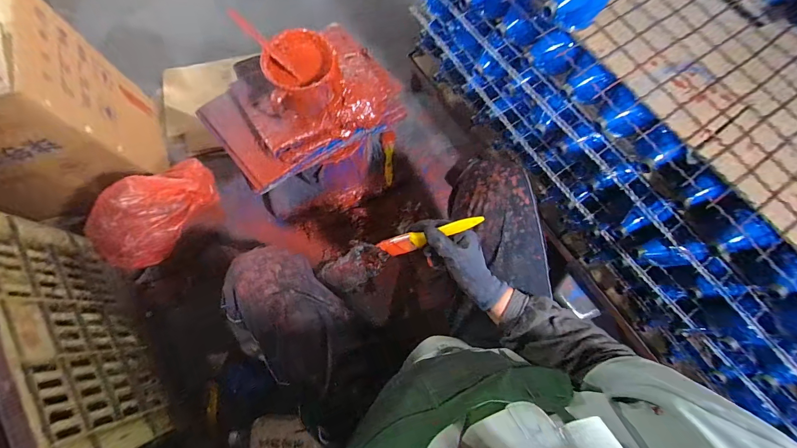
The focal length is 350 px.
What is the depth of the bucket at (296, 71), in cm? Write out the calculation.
Opposite edges: (300, 28), (300, 113)
Real span across the line of sight ~ 17.1 cm
Apparent span = 113 - 28 = 85 px
Depth = focal length * real span / apparent span = 350 * 17.1 / 85 = 70.4 cm
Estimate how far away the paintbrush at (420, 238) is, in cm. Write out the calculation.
Opposite edges: (380, 249), (484, 220)
Real span across the line of sight ~ 16.7 cm
Apparent span = sqrt((484 - 380)**2 + (249 - 220)**2) = 108 px
Depth = focal length * real span / apparent span = 350 * 16.7 / 108 = 54.1 cm
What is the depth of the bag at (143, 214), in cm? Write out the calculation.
Opposite edges: (199, 160), (102, 258)
Real span across the line of sight ~ 30.6 cm
Apparent span = sqrt((199 - 102)**2 + (258 - 160)**2) = 138 px
Depth = focal length * real span / apparent span = 350 * 30.6 / 138 = 77.6 cm
